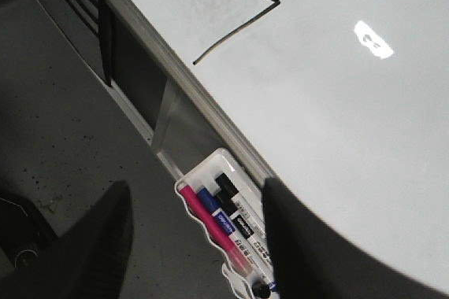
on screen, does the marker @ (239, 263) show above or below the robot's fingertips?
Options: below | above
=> below
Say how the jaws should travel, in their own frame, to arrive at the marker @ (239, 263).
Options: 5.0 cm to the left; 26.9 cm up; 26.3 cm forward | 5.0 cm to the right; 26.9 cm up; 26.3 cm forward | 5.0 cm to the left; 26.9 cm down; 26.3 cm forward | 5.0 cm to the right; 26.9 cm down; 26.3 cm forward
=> 5.0 cm to the right; 26.9 cm down; 26.3 cm forward
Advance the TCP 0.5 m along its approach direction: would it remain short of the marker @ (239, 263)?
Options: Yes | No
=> No
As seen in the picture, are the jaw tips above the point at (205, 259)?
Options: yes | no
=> yes
